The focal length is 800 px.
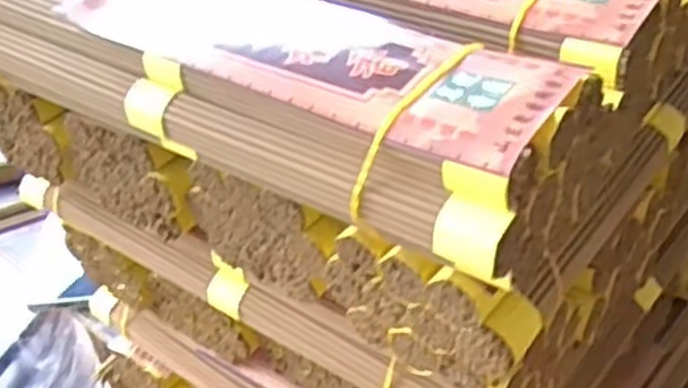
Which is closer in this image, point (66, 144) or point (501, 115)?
point (501, 115)

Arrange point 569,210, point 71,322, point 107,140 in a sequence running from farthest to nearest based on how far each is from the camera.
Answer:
point 71,322 > point 107,140 > point 569,210

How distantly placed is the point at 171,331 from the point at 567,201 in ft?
1.026

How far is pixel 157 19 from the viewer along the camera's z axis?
1.041 feet

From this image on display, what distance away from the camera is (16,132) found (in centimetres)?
42.6

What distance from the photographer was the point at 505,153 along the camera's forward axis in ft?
0.757

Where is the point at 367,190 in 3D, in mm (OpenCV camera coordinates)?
(8, -1, 257)

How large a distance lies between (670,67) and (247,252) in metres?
0.200

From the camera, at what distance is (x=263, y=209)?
1.080 ft

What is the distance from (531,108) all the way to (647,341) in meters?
0.331

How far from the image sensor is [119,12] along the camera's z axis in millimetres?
323

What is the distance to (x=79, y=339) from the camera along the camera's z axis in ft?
3.138

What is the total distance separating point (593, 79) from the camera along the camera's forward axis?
25.5cm

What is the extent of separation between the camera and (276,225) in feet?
1.085

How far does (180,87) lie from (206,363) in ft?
0.782

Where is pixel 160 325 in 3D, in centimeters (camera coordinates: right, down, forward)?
(-11.7, 8.4, 51.0)

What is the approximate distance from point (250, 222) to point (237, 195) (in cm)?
1.3

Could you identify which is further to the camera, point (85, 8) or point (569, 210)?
point (85, 8)

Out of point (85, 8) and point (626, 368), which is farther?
point (626, 368)

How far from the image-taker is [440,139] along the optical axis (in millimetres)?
242

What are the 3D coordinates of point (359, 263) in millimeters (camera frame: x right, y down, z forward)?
(6, 26, 300)

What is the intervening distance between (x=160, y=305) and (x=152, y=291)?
0.44 inches

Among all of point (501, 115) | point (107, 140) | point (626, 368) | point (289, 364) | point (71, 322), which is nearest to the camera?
point (501, 115)
